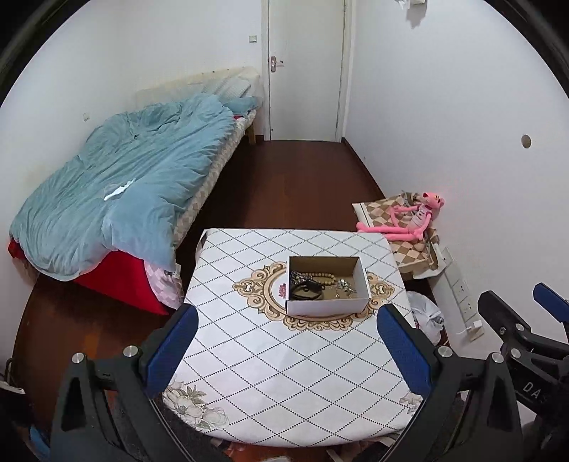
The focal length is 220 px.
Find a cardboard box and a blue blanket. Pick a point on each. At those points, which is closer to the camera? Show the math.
Cardboard box: pixel (348, 268), depth ≈ 54.4 cm
Blue blanket: pixel (160, 150), depth ≈ 92.1 cm
Comparison: 54.4 < 92.1
Closer: cardboard box
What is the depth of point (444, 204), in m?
0.821
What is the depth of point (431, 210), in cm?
87.7
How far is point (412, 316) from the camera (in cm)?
46.8
